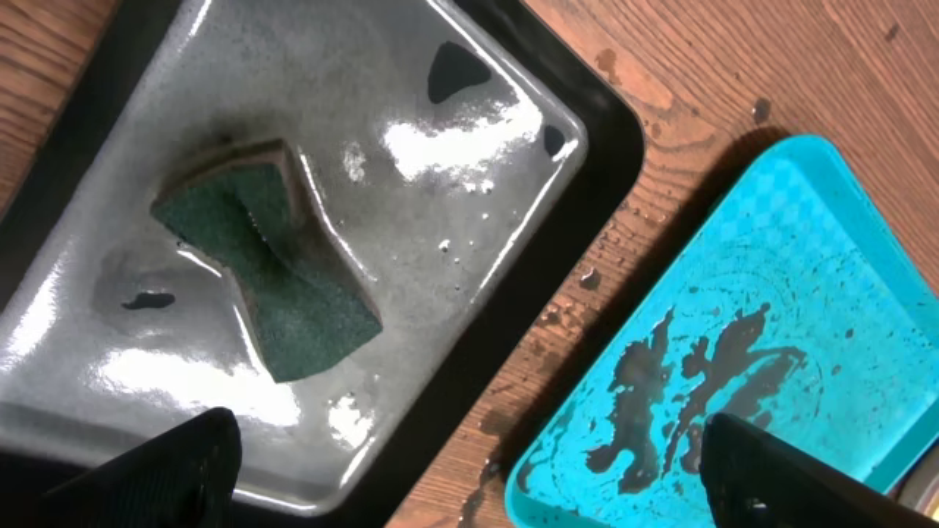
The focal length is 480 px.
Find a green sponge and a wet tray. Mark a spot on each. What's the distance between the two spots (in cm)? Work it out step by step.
Green sponge: at (229, 213), depth ≈ 17.0 cm
Wet tray: at (778, 335), depth ≈ 34.0 cm
Difference in the image plane ≈ 31.5 cm
Depth difference = 34.0 - 17.0 = 17.0 cm
Straight-line distance = √(difference in the image plane² + depth difference²) = √(31.5² + 17.0²) = 35.8 cm
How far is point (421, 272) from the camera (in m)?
0.231
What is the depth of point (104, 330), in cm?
19.5
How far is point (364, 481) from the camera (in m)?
0.258
